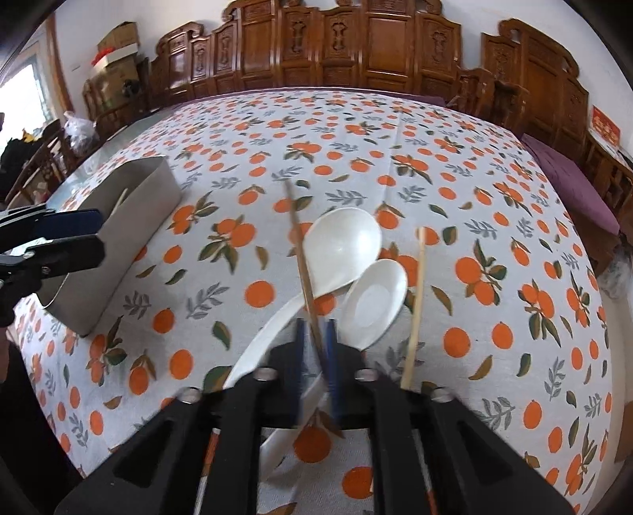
From where this photo was taken, how far away is the large white spoon at x=344, y=246, in mm? Digits only.
170
Depth-wise, which is further back, the metal tray at x=131, y=221 or the pale chopstick at x=417, y=300?
metal tray
Identify the one closer to the camera: the smaller white spoon at x=376, y=297 or the brown chopstick at x=302, y=258.
smaller white spoon
At what distance from the camera does point x=478, y=225 appear, in mm? Digits only.
196
